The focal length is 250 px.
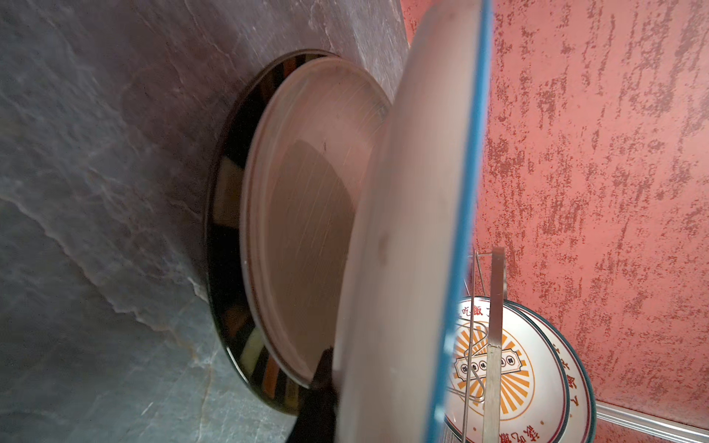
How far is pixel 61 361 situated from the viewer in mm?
82

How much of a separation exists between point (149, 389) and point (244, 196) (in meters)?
0.084

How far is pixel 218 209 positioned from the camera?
0.098 meters

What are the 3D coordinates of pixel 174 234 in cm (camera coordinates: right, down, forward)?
(-7.8, 0.6, 10.9)

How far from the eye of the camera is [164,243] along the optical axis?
0.347ft

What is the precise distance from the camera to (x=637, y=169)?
0.348 meters

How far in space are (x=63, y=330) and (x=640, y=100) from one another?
1.754ft

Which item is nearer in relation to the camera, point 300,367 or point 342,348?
point 342,348

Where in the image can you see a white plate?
(307, 214)

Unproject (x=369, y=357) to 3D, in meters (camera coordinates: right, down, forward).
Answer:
(0.004, 0.030, 0.058)

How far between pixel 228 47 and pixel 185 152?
59 millimetres

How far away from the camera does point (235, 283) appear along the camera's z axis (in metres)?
0.104

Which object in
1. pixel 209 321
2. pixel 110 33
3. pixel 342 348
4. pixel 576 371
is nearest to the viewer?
pixel 342 348

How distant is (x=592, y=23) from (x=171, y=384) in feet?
1.604

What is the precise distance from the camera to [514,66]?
13.47 inches

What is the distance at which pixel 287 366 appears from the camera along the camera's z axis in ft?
0.383

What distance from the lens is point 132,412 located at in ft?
0.318
